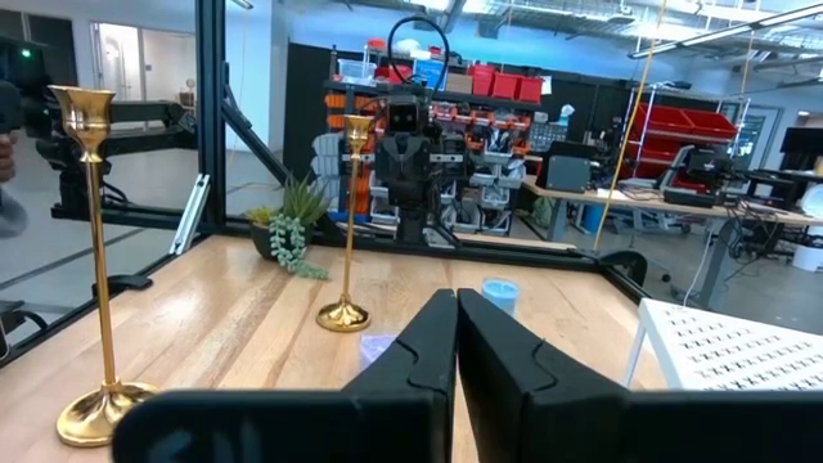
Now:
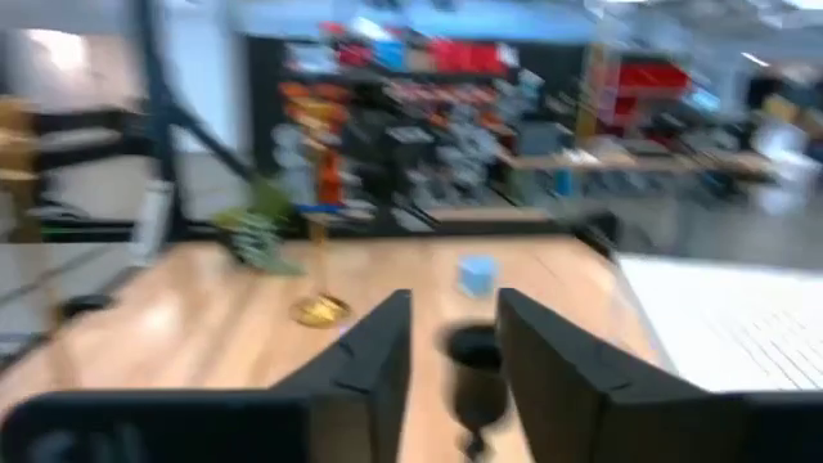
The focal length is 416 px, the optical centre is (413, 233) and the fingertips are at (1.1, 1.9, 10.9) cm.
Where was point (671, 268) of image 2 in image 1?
[699, 318]
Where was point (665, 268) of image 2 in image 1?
[692, 317]
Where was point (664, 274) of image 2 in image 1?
[691, 324]
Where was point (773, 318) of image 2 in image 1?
[799, 381]
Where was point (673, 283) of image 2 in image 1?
[697, 332]
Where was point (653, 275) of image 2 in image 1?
[680, 324]
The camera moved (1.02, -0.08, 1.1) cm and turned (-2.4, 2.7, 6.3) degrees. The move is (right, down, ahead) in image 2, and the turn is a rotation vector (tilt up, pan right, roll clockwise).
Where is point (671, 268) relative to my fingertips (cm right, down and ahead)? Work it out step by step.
Match in image 1: (699, 318)
Lens distortion: small
Without the rotation = (699, 318) rotated by (2.4, -2.7, -6.3) degrees = (676, 268)
Disparity in x = 676 - 671 = 5 px, too small to triangulate
Depth by eye ~ 30.3 cm
Right of the camera ~ 19.0 cm
Down from the camera ~ 2.6 cm
Offset = (right, down, depth) - fingertips = (19.0, 2.6, 30.3) - (1.1, 1.9, 10.9) = (17.9, 0.7, 19.4) cm
Between the fingers? no
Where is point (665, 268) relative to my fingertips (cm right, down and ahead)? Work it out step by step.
Match in image 1: (692, 317)
Lens distortion: small
Without the rotation = (692, 317) rotated by (2.4, -2.7, -6.3) degrees = (669, 268)
Disparity in x = 669 - 665 = 4 px, too small to triangulate
Depth by eye ~ 30.3 cm
Right of the camera ~ 18.5 cm
Down from the camera ~ 2.6 cm
Offset = (right, down, depth) - fingertips = (18.5, 2.6, 30.3) - (1.1, 1.9, 10.9) = (17.4, 0.7, 19.4) cm
Between the fingers? no
